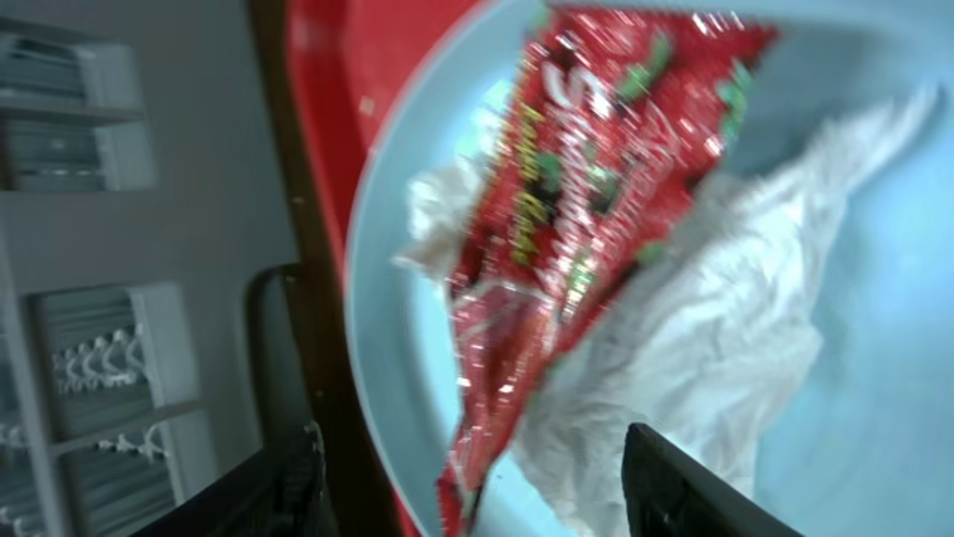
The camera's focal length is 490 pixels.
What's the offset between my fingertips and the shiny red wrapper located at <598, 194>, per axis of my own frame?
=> Relative to the gripper's fingertips, the shiny red wrapper located at <598, 194> is positioned 2.8 cm to the right, 4.1 cm up and 3.4 cm forward.
